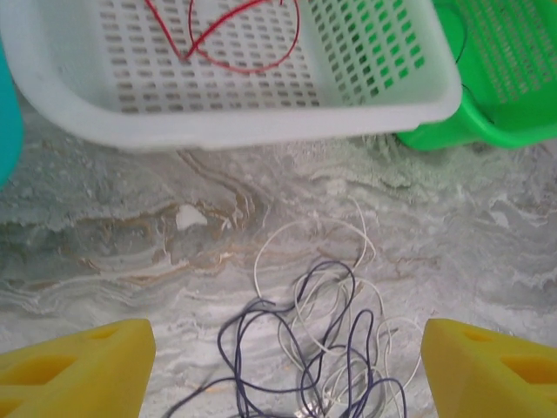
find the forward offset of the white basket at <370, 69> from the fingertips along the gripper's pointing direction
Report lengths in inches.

about 9 in

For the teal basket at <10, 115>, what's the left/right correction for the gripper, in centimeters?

left by 9 cm

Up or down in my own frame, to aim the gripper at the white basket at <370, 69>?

up

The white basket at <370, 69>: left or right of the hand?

right

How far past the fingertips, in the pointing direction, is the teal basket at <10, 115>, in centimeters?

about 5 cm

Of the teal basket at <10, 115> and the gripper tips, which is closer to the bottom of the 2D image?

the gripper tips

